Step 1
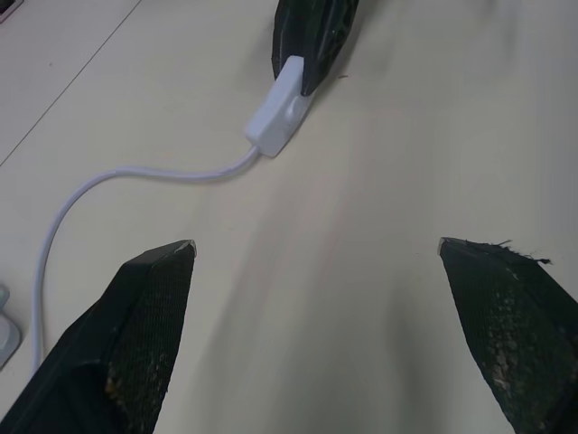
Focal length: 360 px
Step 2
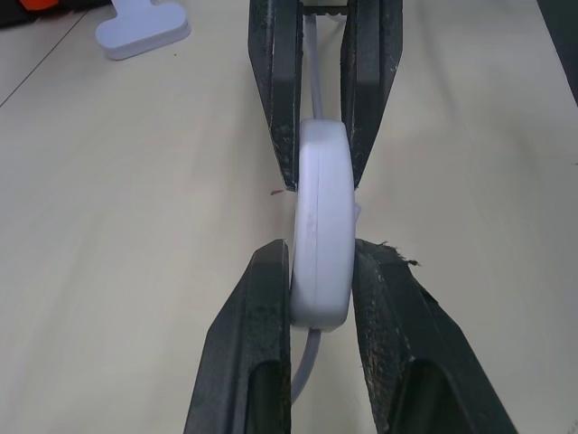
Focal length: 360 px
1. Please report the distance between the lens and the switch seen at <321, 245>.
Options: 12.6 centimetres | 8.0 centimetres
8.0 centimetres
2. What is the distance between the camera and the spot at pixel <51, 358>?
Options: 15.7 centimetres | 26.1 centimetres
15.7 centimetres
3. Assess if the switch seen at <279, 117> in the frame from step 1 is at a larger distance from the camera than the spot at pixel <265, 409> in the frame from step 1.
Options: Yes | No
Yes
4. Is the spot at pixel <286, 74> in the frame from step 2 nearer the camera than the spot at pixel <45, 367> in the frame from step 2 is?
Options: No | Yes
Yes
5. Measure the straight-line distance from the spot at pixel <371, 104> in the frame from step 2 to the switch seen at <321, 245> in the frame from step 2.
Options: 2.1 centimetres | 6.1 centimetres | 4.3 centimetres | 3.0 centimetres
4.3 centimetres
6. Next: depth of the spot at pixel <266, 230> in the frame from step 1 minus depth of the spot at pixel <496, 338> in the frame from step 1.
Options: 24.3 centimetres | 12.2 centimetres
12.2 centimetres
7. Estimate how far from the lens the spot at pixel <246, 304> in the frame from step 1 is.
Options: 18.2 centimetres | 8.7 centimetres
18.2 centimetres
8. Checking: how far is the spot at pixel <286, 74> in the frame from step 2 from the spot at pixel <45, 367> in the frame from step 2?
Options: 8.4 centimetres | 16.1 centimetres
16.1 centimetres
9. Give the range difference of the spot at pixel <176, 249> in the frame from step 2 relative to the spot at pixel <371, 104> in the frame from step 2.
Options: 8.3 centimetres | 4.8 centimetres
8.3 centimetres
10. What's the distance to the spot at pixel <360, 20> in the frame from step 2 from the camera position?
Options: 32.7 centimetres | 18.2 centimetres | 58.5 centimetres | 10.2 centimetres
10.2 centimetres
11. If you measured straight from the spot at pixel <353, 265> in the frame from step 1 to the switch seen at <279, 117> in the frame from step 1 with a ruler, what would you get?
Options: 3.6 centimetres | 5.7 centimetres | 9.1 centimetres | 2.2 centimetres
9.1 centimetres
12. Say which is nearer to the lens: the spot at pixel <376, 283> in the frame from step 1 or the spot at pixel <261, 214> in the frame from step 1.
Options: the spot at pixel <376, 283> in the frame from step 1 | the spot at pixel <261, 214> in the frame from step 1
the spot at pixel <376, 283> in the frame from step 1
